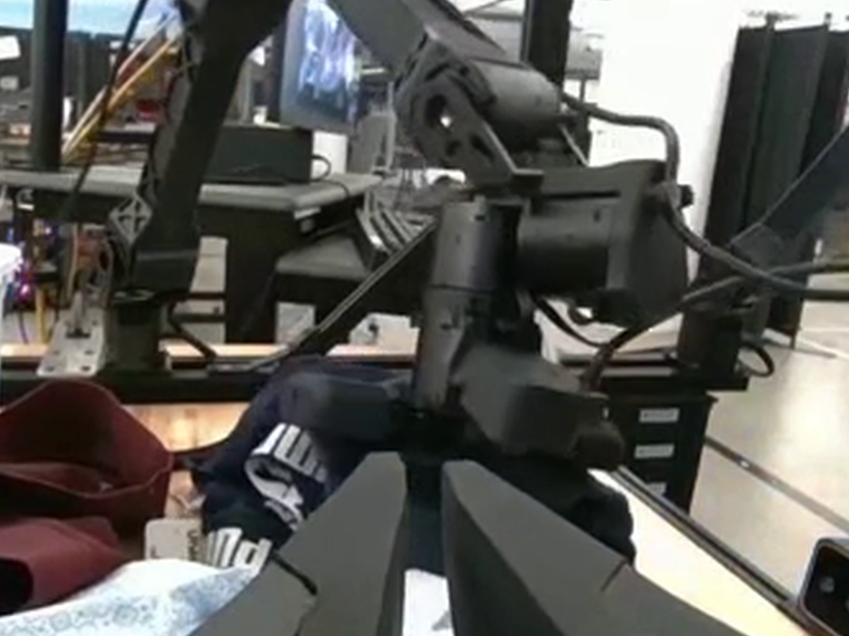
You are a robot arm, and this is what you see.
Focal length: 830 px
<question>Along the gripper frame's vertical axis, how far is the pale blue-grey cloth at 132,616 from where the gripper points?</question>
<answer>The gripper should go 0.169 meters down.</answer>
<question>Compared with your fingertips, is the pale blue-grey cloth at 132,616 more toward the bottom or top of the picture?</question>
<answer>The pale blue-grey cloth at 132,616 is nearer the bottom of the picture than the fingertips.</answer>
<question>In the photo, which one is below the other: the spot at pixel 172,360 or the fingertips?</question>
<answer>The fingertips appear below the spot at pixel 172,360 in the photo.</answer>
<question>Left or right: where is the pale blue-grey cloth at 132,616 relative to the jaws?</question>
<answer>Left for the pale blue-grey cloth at 132,616.</answer>
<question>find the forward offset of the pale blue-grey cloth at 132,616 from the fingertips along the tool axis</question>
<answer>Roughly 0.189 meters.</answer>
